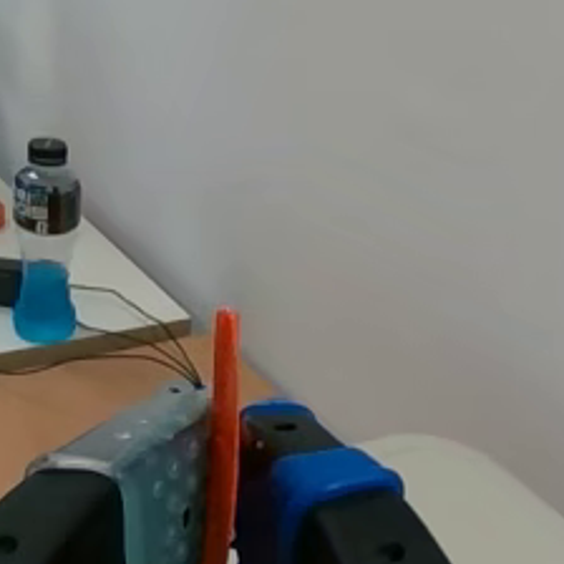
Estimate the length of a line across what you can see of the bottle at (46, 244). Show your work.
Physical size ≈ 22.6 cm
Opposite edges: (45, 343), (48, 139)
Apparent size = √((48 − 45)² + (343 − 139)²) = 204 px
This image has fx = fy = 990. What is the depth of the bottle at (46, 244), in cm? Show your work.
Depth = focal length × physical size ÷ apparent size = 990 × 22.6 ÷ 204 = 109.7 cm
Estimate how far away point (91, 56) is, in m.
1.278
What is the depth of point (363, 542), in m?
0.094
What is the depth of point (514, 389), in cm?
83.5
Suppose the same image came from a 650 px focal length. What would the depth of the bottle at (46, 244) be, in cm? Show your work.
Depth = focal length × physical size ÷ apparent size = 650 × 22.6 ÷ 204 = 72.0 cm
